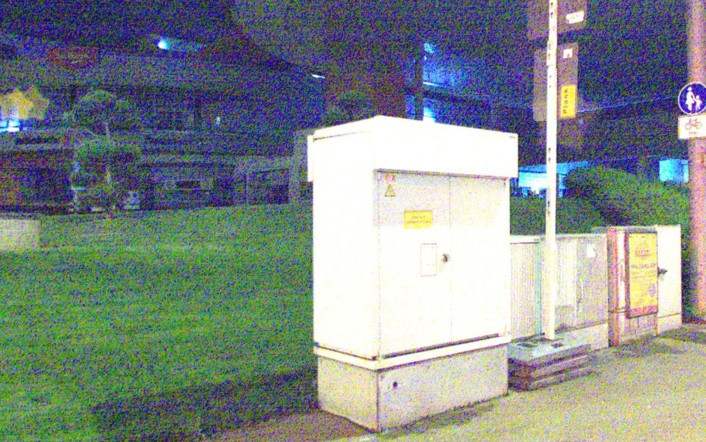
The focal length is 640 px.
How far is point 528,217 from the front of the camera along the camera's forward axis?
12.8 metres

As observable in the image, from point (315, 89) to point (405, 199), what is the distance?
53.1 m

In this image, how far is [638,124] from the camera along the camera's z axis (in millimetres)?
42965

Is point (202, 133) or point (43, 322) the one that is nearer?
point (43, 322)

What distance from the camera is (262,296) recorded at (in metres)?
6.92

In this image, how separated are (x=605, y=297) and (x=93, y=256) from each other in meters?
5.49

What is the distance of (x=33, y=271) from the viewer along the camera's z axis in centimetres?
656

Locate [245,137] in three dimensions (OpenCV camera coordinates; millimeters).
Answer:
(-8446, -6434, 52379)

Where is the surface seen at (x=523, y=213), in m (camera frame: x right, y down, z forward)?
(3.61, -0.14, 13.05)

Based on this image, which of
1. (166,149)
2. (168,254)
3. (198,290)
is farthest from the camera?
(166,149)

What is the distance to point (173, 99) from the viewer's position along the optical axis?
61.3 metres

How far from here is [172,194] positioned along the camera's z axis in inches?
2700

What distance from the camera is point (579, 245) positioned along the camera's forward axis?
19.3ft

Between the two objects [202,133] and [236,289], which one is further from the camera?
[202,133]

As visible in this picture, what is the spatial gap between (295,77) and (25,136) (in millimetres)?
20783

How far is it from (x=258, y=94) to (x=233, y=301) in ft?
160

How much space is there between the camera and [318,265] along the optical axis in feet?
14.6

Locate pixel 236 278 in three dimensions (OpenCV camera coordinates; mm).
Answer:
(-1293, 623, 7428)

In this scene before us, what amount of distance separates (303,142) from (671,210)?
4374 centimetres

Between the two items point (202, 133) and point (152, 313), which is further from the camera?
point (202, 133)

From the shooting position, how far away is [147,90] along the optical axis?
190 ft

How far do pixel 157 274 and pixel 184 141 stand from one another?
4531 centimetres

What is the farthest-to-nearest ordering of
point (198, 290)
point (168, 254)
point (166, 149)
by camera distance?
point (166, 149) → point (168, 254) → point (198, 290)
